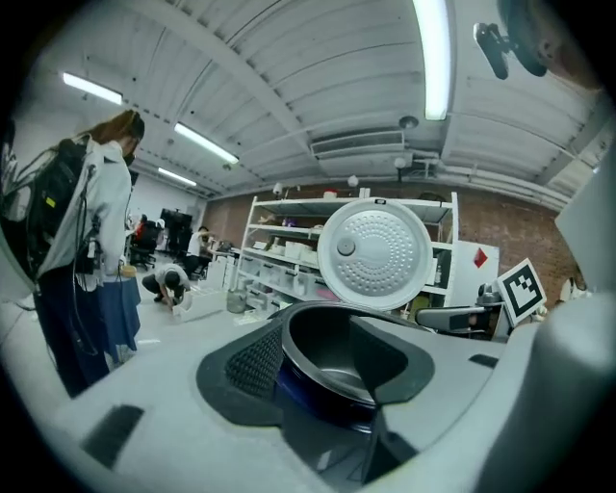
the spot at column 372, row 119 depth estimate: 1.39 m.
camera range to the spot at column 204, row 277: 2.61 m.
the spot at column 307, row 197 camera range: 2.59 m.
